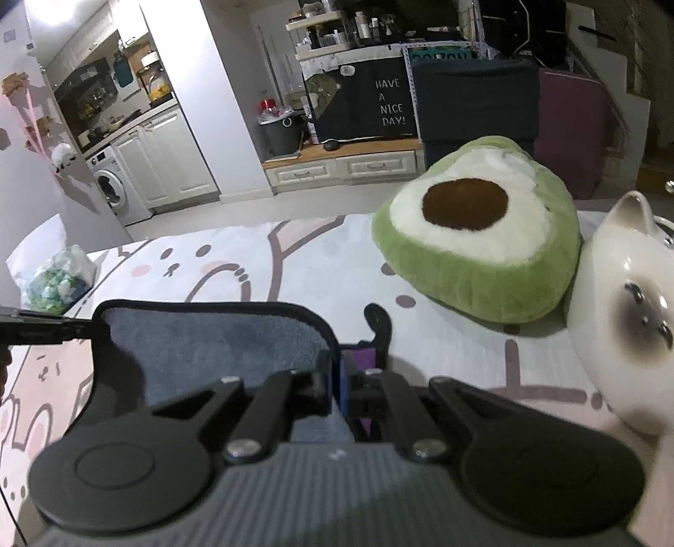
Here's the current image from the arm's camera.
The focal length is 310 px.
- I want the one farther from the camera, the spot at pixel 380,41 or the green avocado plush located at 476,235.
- The spot at pixel 380,41.
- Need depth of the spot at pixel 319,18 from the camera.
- 1.257 m.
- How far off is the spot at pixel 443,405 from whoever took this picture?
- 0.075 m.
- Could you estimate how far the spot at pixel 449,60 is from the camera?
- 0.659 m.
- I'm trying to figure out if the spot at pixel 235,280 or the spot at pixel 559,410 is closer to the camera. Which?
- The spot at pixel 559,410.
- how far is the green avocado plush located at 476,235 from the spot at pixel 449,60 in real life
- 0.785 m.
